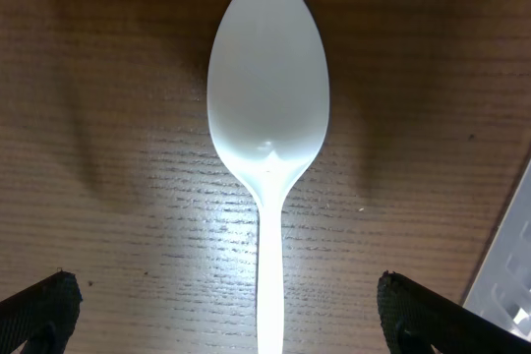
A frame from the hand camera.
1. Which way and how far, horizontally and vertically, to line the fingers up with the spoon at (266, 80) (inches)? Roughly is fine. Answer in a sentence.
The in-plane displacement between the gripper axis and the spoon at (266, 80) amounts to 1 inch to the right and 2 inches up.
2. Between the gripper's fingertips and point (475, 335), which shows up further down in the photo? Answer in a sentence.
Point (475, 335) is further down in the photo.
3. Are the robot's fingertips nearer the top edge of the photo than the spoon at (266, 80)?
No.
